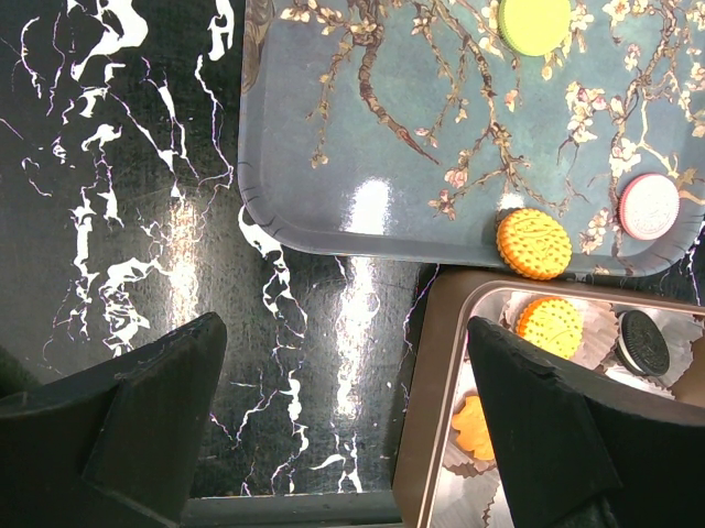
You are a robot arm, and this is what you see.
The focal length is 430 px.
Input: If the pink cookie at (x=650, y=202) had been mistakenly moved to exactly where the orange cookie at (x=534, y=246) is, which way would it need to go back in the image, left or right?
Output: Right.
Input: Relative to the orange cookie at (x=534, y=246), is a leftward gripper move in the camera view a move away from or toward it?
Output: Away from.
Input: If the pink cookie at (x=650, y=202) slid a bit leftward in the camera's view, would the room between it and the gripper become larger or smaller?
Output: Smaller.
